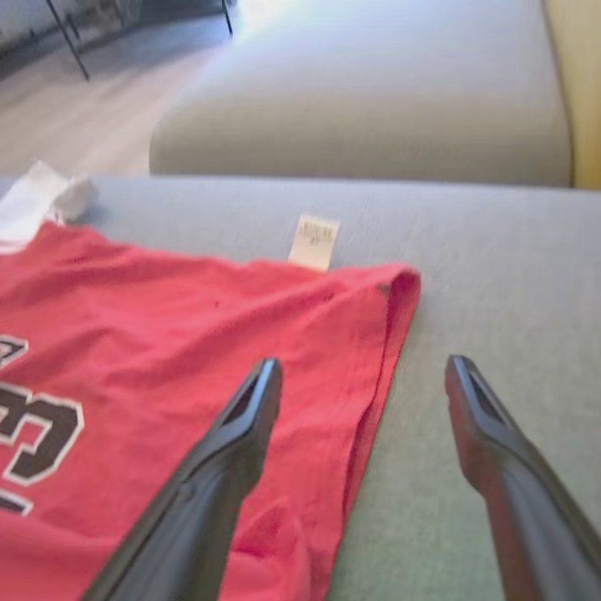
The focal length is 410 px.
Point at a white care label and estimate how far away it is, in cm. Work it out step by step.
Pixel: (316, 230)
Edges: (307, 267), (320, 218)
Size in the image = √((320 − 307)² + (267 − 218)²) = 51 px
Actual size ≈ 3.5 cm
Distance from the camera = focal length × actual size ÷ size in the image = 410 × 3.5 ÷ 51 = 28.1 cm
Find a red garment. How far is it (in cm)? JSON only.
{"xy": [72, 345], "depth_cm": 23.8}
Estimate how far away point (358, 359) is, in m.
0.218
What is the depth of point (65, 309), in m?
0.268
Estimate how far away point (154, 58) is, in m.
1.846
